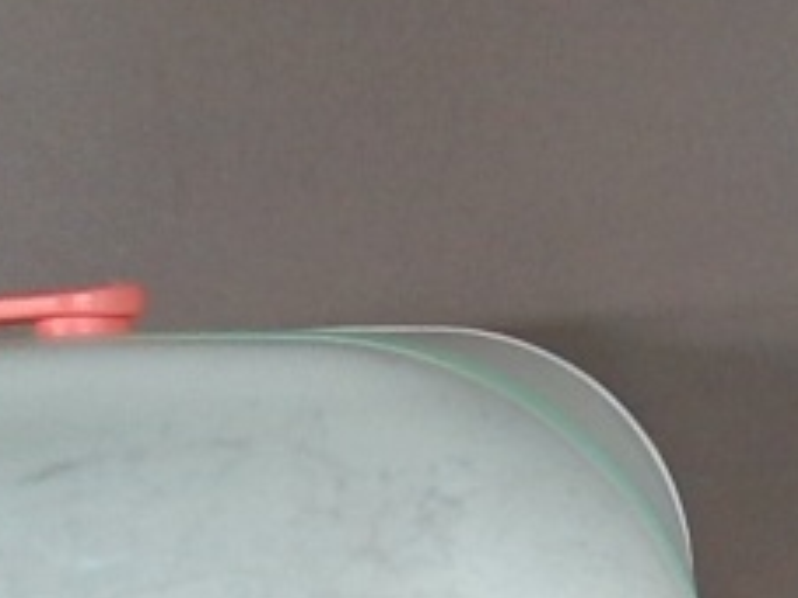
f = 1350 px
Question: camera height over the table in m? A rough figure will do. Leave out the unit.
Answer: 0.34

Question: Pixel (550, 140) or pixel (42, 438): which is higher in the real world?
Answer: pixel (42, 438)

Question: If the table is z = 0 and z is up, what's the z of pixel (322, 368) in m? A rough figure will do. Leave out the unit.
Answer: 0.17

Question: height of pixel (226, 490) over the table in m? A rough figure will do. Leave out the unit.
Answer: 0.18

